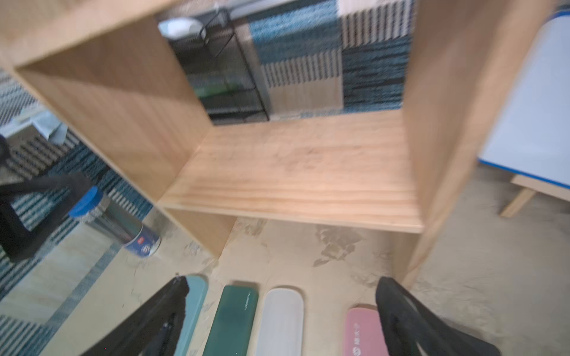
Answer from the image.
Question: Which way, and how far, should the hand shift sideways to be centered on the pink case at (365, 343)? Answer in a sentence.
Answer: The left-right offset of the pink case at (365, 343) with respect to the end effector is 0.130 meters right.

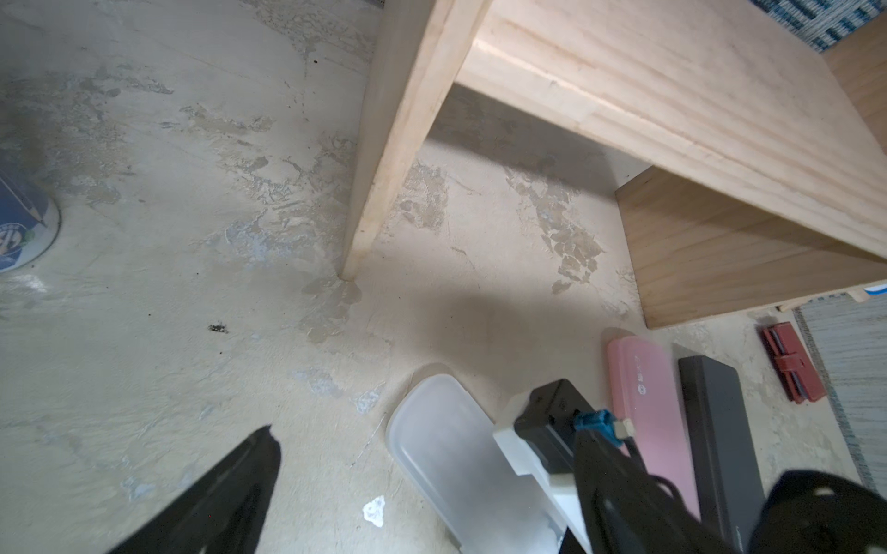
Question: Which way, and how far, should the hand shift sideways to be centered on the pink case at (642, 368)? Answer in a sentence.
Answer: The left-right offset of the pink case at (642, 368) with respect to the end effector is 0.236 meters right.

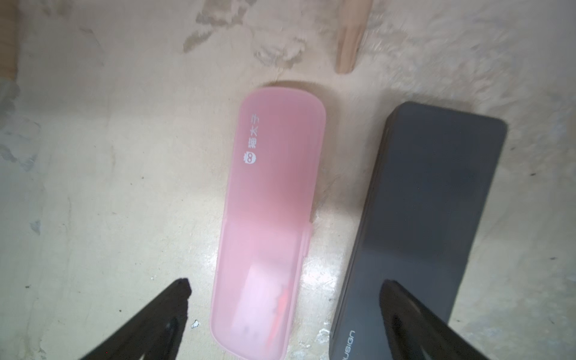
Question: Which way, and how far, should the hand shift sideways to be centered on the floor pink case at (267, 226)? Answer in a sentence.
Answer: The left-right offset of the floor pink case at (267, 226) with respect to the end effector is 0.017 meters left.

